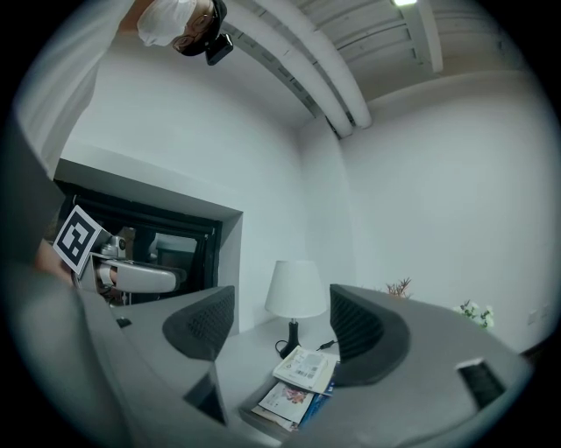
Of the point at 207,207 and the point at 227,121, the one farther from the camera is the point at 227,121.
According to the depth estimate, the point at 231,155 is twenty-seven inches from the camera.
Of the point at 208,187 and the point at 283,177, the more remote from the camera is the point at 283,177.
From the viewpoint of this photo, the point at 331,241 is thirty-seven inches away.
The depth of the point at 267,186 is thirty-four inches.
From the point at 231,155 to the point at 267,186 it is twelve inches.
